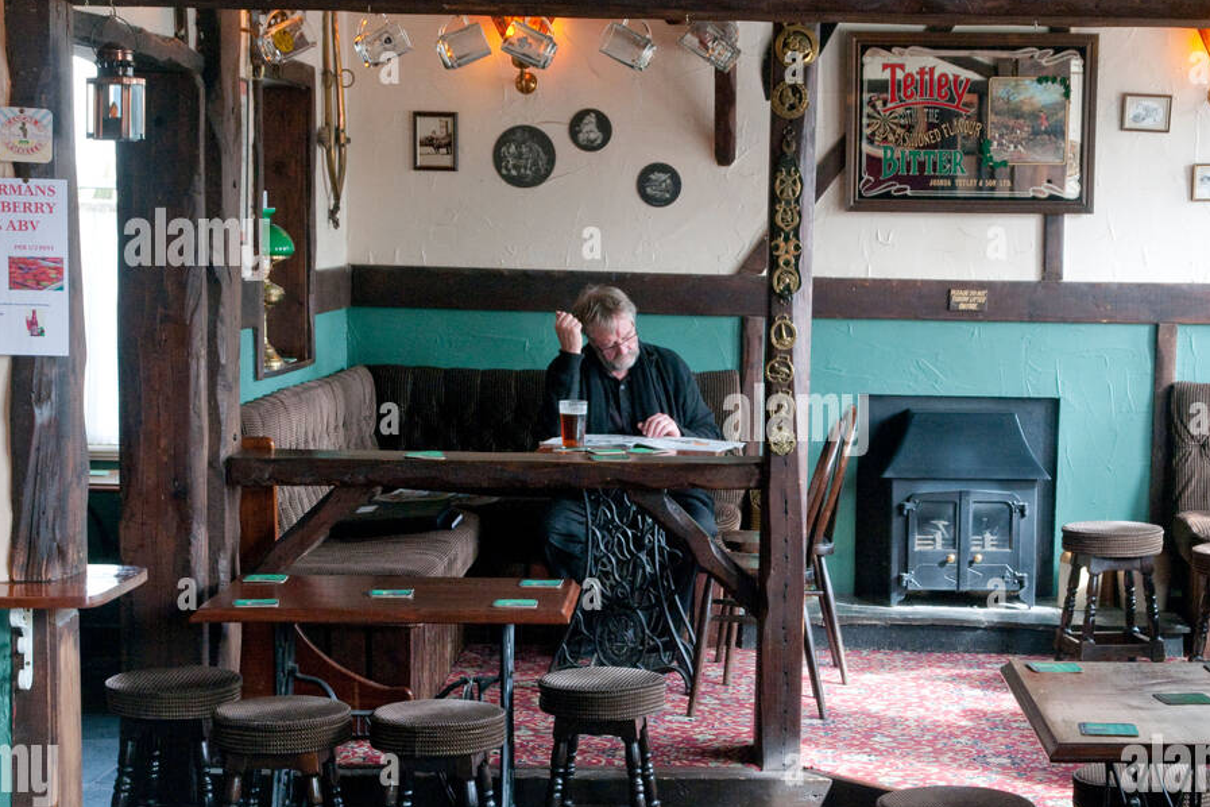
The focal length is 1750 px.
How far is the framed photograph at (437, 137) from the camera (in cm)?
859.4
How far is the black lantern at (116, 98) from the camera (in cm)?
426.6
